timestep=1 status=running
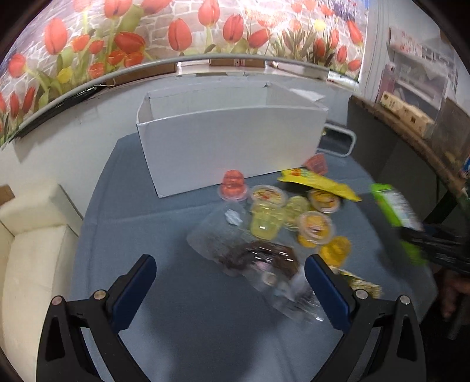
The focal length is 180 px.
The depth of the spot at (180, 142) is 204 mm.
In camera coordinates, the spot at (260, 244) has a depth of 204 mm.
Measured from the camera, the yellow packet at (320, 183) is 237 mm away.
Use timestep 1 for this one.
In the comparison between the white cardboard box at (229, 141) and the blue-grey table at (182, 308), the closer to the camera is the blue-grey table.
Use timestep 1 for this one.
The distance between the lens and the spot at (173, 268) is 187 mm.
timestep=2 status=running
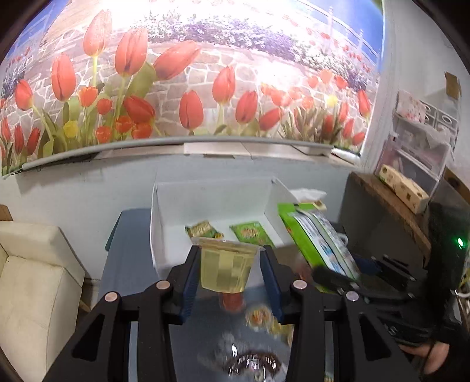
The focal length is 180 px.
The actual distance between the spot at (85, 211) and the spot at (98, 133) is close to 306 mm.
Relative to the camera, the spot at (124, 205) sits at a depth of 509 mm.
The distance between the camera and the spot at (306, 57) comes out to 357 mm.
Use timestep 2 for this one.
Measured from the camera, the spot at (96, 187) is 450 mm away.
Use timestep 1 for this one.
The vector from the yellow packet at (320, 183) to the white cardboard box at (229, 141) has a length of 142 mm.
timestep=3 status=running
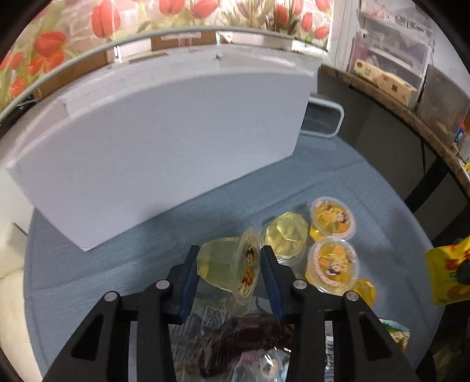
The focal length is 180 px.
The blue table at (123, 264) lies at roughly 134 mm from the camera.
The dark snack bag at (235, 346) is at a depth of 96 mm.
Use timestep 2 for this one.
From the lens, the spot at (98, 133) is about 336 mm away.
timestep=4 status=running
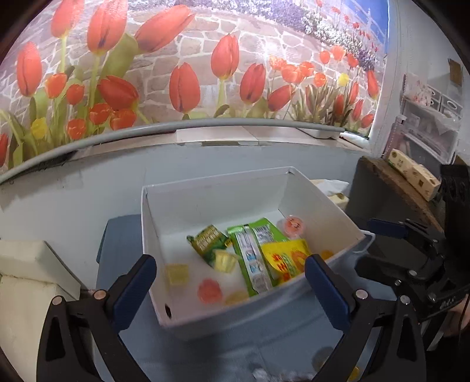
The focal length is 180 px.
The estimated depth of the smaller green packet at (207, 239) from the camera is 308 mm.
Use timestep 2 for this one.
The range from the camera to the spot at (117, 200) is 494 mm.
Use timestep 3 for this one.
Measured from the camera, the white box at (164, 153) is 124 mm away.
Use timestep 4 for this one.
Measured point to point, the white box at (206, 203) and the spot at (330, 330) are 312 mm apart.
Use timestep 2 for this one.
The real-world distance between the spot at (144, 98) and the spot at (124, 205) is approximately 339 mm.
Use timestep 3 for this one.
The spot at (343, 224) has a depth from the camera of 136 mm.
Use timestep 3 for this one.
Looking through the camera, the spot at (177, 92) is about 96 mm away.
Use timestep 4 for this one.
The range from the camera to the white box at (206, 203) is 318 mm.
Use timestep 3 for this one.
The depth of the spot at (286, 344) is 95 mm.
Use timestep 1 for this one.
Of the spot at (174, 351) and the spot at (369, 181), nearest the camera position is the spot at (174, 351).
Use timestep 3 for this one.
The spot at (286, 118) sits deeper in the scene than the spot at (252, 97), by 42 mm.
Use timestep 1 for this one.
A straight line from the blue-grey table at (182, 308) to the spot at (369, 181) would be 410 mm long.
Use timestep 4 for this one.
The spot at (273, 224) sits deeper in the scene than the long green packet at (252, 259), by 96 mm.
